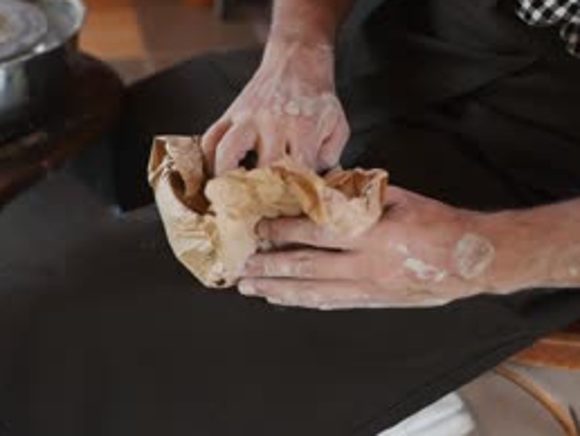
### What distance separates pixel (491, 59) from the crumpled paper wrapping at (246, 203)?
Options: 32 centimetres | 23 centimetres | 12 centimetres | 16 centimetres
32 centimetres

### Quick check: how far is pixel (295, 282) from pixel (147, 228)?
Options: 30 centimetres | 18 centimetres
18 centimetres

### How far from the camera would you say the crumpled paper wrapping at (246, 203) is?
Options: 57 centimetres | 124 centimetres
124 centimetres

### How far off is pixel (295, 282) from whoever took this picture?
Options: 64 centimetres | 125 centimetres
125 centimetres

### What's the depth to pixel (547, 66)?
Options: 75 centimetres | 139 centimetres | 256 centimetres
139 centimetres

### Give the depth of pixel (491, 59) relative to the camera.
Options: 142 centimetres | 211 centimetres | 313 centimetres
142 centimetres

